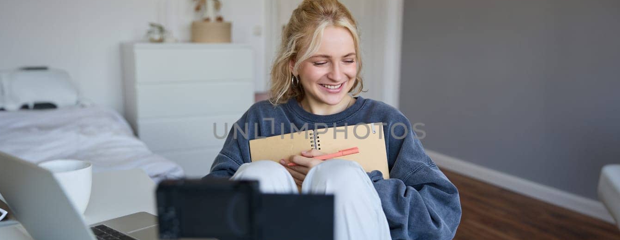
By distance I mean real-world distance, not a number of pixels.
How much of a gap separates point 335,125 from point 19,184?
0.76 m

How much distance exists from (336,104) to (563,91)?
199cm

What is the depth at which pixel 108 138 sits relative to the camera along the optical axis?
7.52 feet

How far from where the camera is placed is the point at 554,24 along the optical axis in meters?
2.91

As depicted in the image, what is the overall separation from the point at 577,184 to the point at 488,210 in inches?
19.3

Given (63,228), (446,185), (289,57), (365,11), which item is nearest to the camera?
(63,228)

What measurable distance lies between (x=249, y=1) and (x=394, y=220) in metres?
2.91

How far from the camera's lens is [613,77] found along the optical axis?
8.72ft

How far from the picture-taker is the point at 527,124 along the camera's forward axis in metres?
3.14

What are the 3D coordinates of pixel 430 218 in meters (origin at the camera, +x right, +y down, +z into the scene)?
(0.23, 0.19, 1.03)

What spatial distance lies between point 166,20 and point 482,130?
6.94 feet

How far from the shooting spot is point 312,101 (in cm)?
141

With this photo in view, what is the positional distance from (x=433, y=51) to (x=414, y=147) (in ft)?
8.73

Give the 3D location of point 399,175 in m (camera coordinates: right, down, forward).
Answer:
(0.20, 0.12, 1.19)

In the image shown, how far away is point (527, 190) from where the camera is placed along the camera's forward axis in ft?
10.4

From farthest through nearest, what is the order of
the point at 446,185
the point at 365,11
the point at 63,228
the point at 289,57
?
1. the point at 365,11
2. the point at 289,57
3. the point at 446,185
4. the point at 63,228

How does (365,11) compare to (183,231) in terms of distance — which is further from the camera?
(365,11)

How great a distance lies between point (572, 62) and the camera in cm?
283

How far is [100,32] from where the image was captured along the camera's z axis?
130 inches

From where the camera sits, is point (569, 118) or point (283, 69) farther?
point (569, 118)

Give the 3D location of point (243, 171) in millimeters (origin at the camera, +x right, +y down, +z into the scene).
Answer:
(-114, 89, 943)

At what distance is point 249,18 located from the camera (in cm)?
372

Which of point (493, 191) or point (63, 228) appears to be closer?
point (63, 228)
